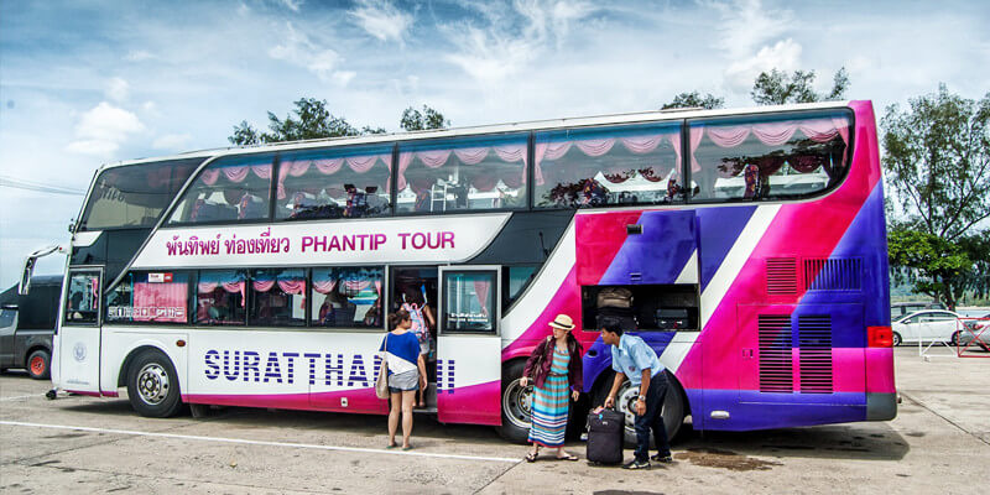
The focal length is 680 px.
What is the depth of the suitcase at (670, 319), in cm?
798.8
